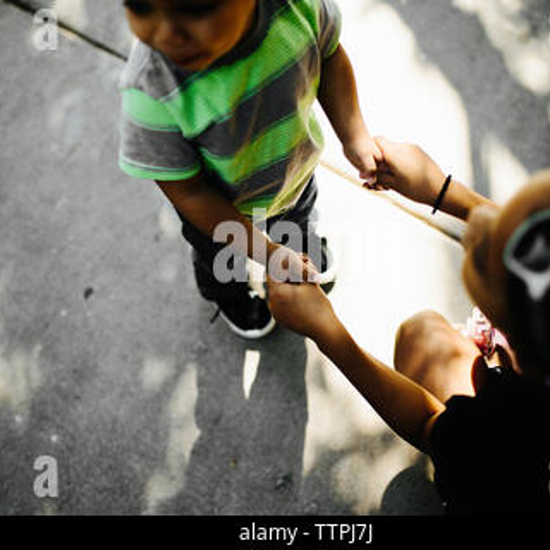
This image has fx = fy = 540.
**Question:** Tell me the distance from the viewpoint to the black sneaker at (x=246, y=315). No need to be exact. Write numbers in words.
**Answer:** eighty centimetres

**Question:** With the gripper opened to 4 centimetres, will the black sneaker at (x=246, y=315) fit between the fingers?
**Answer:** no

